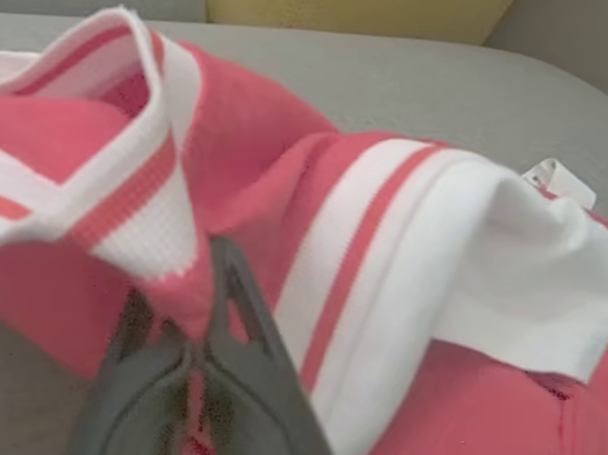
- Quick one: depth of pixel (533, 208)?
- I'd say 15.5 centimeters.
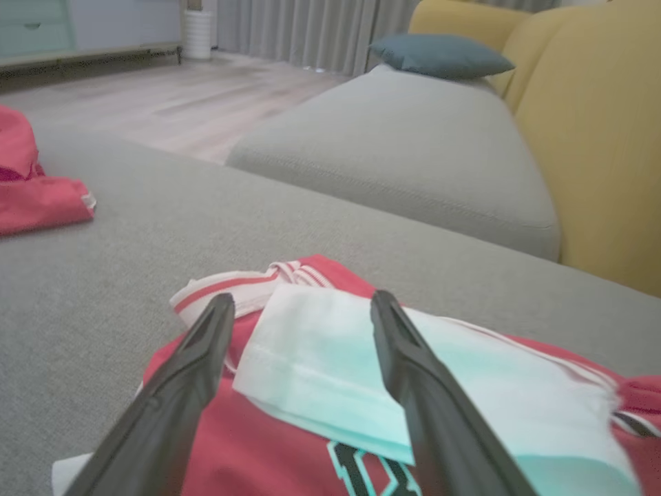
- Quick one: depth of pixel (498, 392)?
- I'd say 13.1 centimeters.
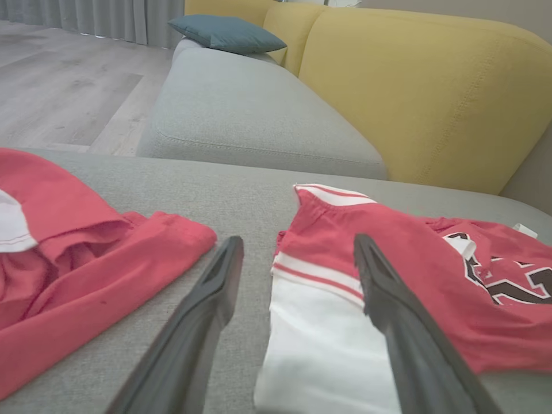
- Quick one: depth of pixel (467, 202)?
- I'd say 47.2 centimeters.
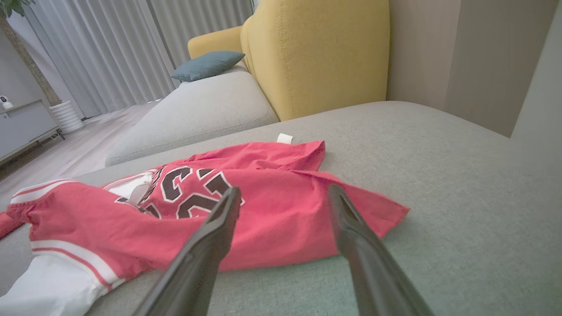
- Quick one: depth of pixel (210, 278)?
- I'd say 7.5 centimeters.
